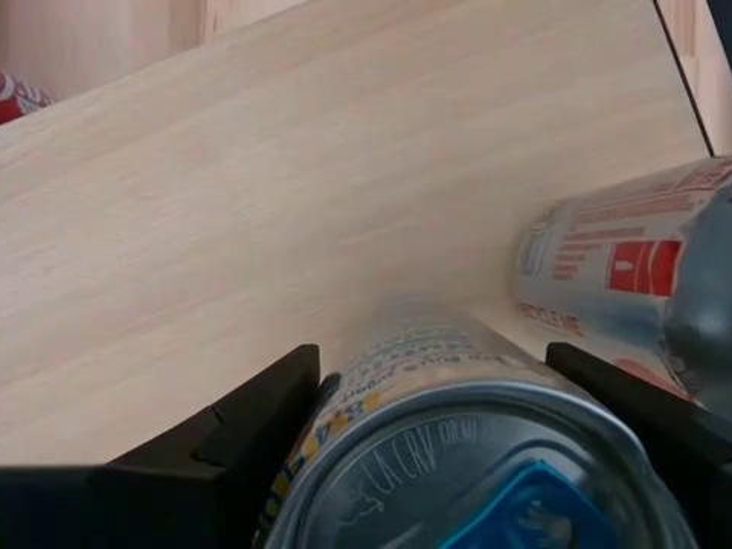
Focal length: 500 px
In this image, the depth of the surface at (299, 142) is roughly 7.7 in.
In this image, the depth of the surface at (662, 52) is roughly 7.7 in.
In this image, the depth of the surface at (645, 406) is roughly 2.8 in.
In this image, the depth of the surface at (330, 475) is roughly 2.6 in.
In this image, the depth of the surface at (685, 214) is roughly 3.6 in.
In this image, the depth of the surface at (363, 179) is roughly 7.7 in.
